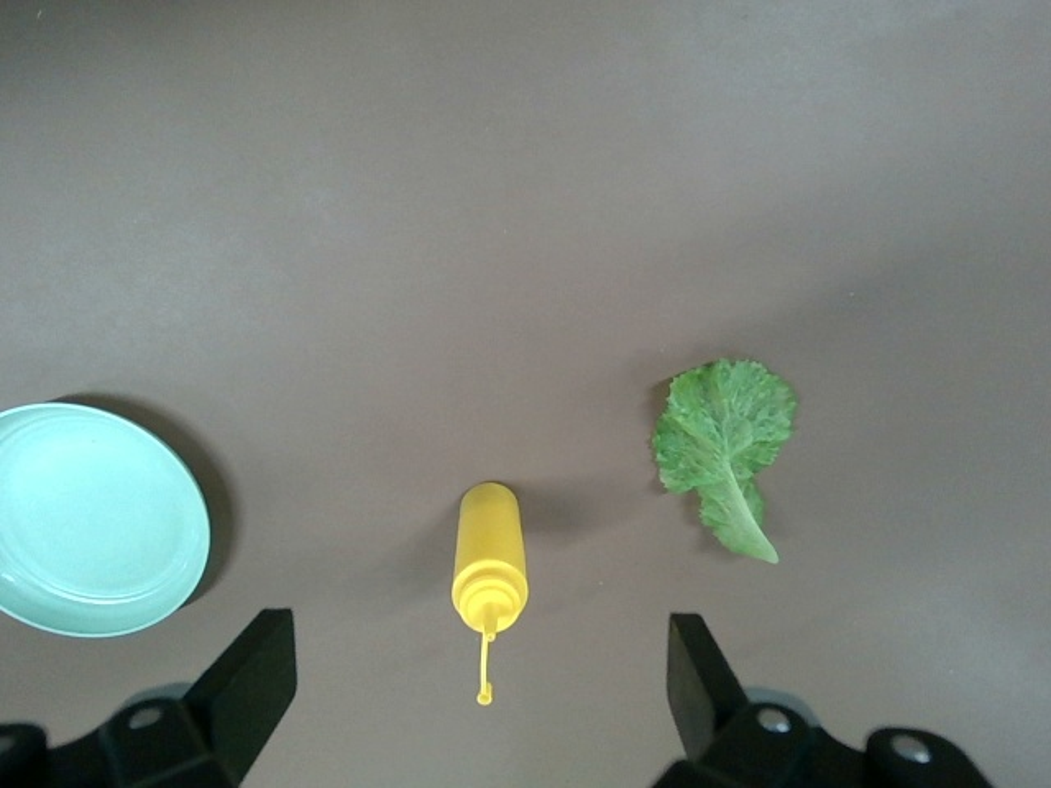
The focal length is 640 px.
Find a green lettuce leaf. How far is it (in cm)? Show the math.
Pixel: (721, 444)
Endpoints: (710, 529), (731, 360)
Span in pixels = √((731 − 710)² + (529 − 360)²) = 170 px
True span ≈ 14.1 cm
Depth = focal length × true span ÷ span in pixels = 640 × 14.1 ÷ 170 = 53.1 cm
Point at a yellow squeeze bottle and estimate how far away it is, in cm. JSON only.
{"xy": [491, 560], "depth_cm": 39.5}
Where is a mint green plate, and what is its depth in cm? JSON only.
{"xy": [92, 517], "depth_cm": 50.8}
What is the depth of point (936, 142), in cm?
47.1
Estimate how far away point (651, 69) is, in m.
0.449
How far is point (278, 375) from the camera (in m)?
0.492
